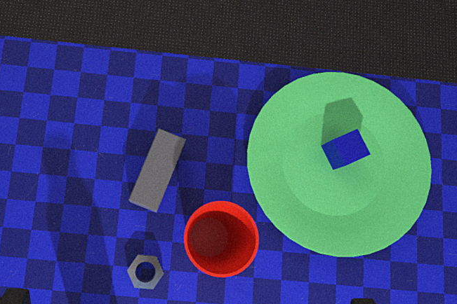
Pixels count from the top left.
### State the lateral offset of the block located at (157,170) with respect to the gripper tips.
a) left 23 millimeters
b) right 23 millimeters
a

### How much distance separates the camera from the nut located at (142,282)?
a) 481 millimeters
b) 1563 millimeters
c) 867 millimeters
a

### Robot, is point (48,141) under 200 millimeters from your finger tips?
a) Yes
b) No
b

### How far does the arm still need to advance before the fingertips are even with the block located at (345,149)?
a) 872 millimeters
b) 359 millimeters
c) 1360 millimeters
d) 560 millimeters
b

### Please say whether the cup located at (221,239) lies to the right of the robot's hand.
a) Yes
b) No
a

